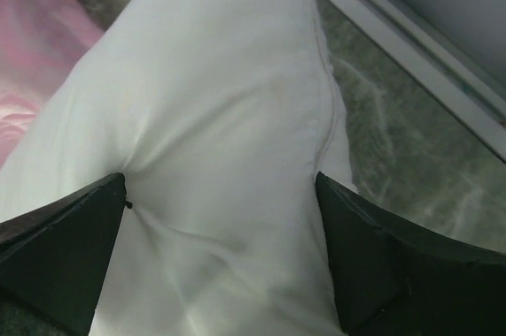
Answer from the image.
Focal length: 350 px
fingertip approach offset of the pink pillow at pixel 14,34 (inches) = 9.5
lens-to-pillowcase at pixel 206,98 distance (inches) = 6.1
the pink pillow at pixel 14,34 L/R of the jaws = left
hand lateral shift for the pillowcase at pixel 206,98 (inches; use signs: + is right) = -0.2
